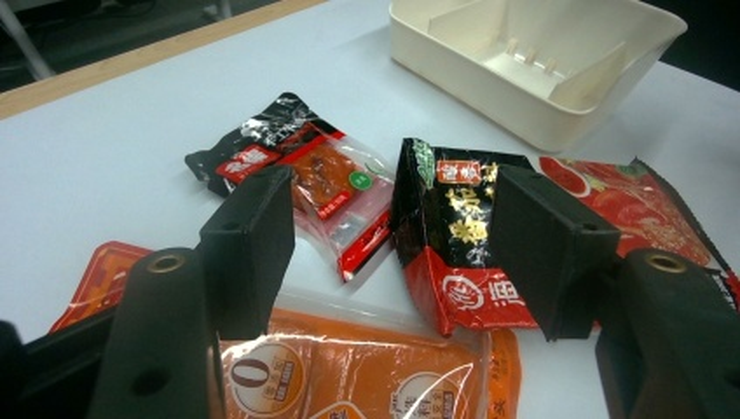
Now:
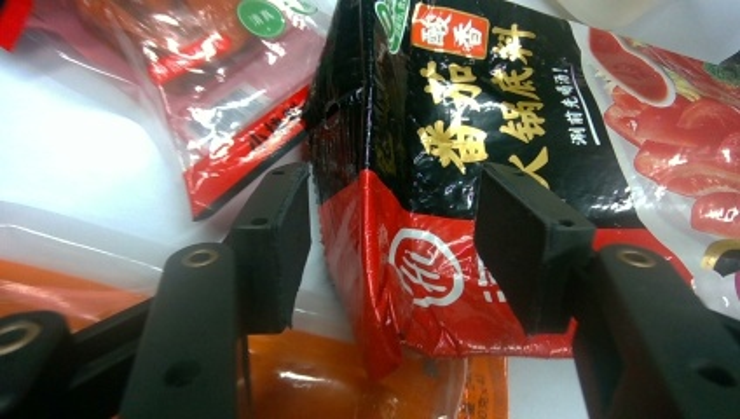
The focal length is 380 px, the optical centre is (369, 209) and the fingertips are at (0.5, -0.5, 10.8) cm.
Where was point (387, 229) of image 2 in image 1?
[440, 275]
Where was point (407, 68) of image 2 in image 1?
[438, 195]
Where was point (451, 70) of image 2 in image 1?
[462, 192]
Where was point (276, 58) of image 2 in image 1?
[369, 199]
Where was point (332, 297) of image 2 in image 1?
[417, 315]
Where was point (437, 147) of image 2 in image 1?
[460, 233]
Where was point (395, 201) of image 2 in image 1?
[442, 262]
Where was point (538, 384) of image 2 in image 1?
[540, 359]
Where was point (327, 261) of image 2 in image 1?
[412, 297]
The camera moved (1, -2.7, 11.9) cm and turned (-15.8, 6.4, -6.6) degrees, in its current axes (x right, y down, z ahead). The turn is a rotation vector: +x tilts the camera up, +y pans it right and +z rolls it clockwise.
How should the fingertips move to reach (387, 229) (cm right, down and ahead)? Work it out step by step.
In image 1: (440, 275)
Lens distortion: small
Corrected for the turn = (440, 275) rotated by (15.8, -6.4, 6.6) degrees = (394, 174)
Shift in y = 174 − 229 = -55 px
Pixels from centre = 174 − 209 = -35 px
Depth = (focal length × move down − pixels from centre × move ahead) ÷ shift = (380 × (-2.7) − (-35) × 11.9) ÷ (-55) = (-1026 − (-416.5)) ÷ (-55) = -609.5 ÷ (-55) = 11.1 cm
Right of the camera = (x − centre x) × depth ÷ focal length = (387 − 369) × 11.1 ÷ 380 = 0.5 cm
Down from the camera = (y − centre y) × depth ÷ focal length = (229 − 209) × 11.1 ÷ 380 = 0.6 cm
Offset = (right, down, depth) − fingertips = (0.5, 0.6, 11.1) − (0.5, -0.5, 10.8) = (0.0, 1.1, 0.3) cm
Is that point where the fingertips would close? maybe
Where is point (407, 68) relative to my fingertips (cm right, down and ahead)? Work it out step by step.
In image 1: (438, 195)
Lens distortion: small
Corrected for the turn = (438, 195) rotated by (15.8, -6.4, 6.6) degrees = (404, 93)
Shift in y = 93 − 68 = 25 px
Pixels from centre = 93 − 209 = -116 px
Depth = (focal length × move down − pixels from centre × move ahead) ÷ shift = (380 × (-2.7) − (-116) × 11.9) ÷ 25 = (-1026 − (-1380.4)) ÷ 25 = 354.4 ÷ 25 = 14.2 cm
Right of the camera = (x − centre x) × depth ÷ focal length = (407 − 369) × 14.2 ÷ 380 = 1.4 cm
Down from the camera = (y − centre y) × depth ÷ focal length = (68 − 209) × 14.2 ÷ 380 = -5.3 cm
Offset = (right, down, depth) − fingertips = (1.4, -5.3, 14.2) − (0.5, -0.5, 10.8) = (0.9, -4.8, 3.4) cm
Is that point where the fingertips would close? no
